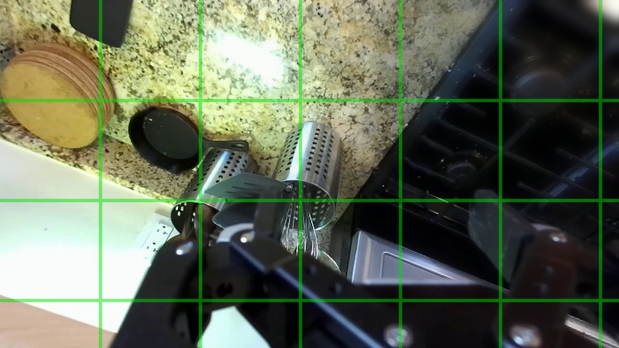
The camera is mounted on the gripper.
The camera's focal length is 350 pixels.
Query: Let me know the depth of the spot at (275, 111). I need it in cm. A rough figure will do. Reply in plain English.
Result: 69 centimetres, roughly.
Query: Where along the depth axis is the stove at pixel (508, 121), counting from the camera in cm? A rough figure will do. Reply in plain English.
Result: I'd say 61 centimetres.
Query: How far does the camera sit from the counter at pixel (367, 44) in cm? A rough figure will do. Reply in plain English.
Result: 58 centimetres from the camera.
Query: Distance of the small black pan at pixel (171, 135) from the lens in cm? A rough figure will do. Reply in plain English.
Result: The depth is 76 centimetres.
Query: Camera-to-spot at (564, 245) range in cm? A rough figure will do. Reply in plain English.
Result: About 11 centimetres from the camera.
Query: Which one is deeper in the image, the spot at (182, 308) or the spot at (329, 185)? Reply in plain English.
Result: The spot at (329, 185) is more distant.
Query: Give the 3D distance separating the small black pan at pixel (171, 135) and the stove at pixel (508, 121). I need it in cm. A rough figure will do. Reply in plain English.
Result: I'd say 65 centimetres.
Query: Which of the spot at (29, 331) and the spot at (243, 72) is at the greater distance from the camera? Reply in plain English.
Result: The spot at (243, 72) is more distant.
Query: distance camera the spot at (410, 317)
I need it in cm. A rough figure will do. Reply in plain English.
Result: Estimated at 8 centimetres.
